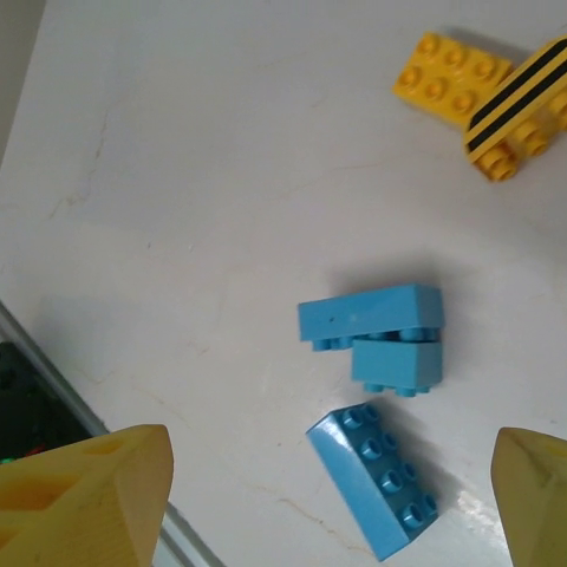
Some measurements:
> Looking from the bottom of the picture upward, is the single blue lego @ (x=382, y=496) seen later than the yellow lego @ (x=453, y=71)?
No.
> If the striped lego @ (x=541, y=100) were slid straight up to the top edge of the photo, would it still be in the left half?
No.
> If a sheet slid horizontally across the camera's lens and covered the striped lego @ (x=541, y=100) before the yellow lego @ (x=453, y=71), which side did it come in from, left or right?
Right.
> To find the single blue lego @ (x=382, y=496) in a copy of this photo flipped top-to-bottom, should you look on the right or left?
Right.
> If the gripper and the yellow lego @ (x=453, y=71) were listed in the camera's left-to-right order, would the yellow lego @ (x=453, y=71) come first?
No.
